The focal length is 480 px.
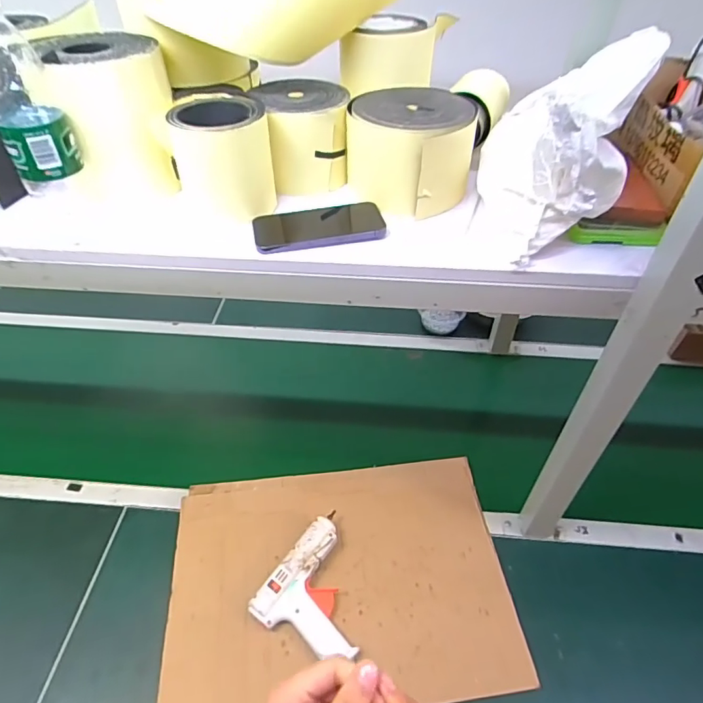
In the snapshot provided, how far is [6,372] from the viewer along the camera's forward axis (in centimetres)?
140.4

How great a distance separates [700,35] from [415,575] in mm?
877

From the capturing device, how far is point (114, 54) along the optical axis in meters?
0.522

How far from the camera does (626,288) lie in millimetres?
502

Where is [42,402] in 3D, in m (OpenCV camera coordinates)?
(-0.732, 0.120, 1.146)

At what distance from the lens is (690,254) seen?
1.380 ft

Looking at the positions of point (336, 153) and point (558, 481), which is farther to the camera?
point (558, 481)

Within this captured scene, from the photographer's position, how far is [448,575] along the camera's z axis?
74.6 cm

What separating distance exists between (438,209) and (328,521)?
50.1cm

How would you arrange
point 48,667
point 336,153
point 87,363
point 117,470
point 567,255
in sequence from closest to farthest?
1. point 567,255
2. point 336,153
3. point 48,667
4. point 117,470
5. point 87,363

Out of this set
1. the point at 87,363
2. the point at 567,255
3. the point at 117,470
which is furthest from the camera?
the point at 87,363

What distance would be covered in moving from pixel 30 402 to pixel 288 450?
0.617m

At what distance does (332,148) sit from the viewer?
1.912 ft

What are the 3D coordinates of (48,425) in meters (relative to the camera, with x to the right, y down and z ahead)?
(-0.721, 0.177, 1.151)

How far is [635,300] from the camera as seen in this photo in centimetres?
48.9

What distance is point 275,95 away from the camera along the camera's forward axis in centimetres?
58.6

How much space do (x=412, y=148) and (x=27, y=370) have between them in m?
1.405

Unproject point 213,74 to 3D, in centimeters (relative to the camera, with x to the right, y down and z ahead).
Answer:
(-17.8, -35.6, 62.2)

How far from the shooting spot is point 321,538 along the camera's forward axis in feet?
2.446

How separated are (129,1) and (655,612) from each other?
1098 millimetres

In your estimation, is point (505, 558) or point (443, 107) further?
point (505, 558)

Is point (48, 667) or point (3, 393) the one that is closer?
point (48, 667)

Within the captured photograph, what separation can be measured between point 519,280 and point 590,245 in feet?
0.324
